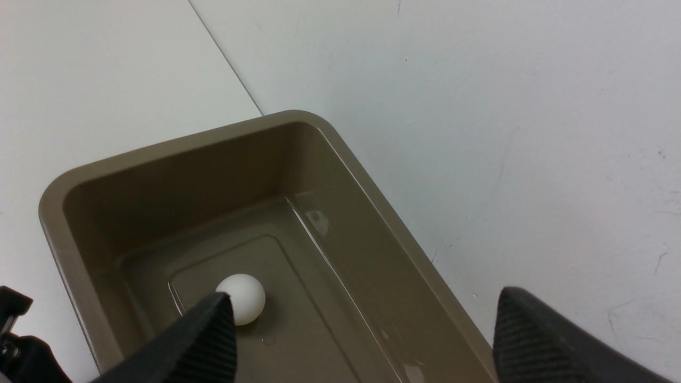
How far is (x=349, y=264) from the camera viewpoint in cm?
43.5

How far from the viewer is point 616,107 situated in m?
0.23

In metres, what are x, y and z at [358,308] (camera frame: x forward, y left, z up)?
(0.439, -0.007, -0.098)

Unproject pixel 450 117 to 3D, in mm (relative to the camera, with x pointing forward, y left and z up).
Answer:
(319, -66, 55)

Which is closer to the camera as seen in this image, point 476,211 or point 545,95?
point 545,95

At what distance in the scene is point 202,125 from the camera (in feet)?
1.66

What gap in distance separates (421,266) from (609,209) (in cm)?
15.2

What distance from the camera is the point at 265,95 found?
527 millimetres

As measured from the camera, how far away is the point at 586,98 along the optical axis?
241 millimetres

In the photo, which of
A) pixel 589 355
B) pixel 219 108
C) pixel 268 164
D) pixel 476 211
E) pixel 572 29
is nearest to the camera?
pixel 589 355

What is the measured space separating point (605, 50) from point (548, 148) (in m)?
0.06

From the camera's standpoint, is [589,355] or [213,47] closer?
[589,355]

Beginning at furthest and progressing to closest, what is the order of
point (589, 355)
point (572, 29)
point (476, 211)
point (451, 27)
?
point (476, 211) > point (451, 27) > point (572, 29) > point (589, 355)

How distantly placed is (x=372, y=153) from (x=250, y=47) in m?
0.21

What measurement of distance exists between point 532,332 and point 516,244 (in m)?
0.22

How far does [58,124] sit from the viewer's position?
45.5 centimetres

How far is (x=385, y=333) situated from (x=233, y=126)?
220 mm

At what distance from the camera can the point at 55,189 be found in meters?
0.33

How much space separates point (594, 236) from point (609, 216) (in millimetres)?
17

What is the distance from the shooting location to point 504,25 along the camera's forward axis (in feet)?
0.87

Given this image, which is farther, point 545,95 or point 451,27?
point 451,27

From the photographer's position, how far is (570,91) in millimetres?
246

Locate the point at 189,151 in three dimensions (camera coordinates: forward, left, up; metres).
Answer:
(0.379, 0.126, 0.038)
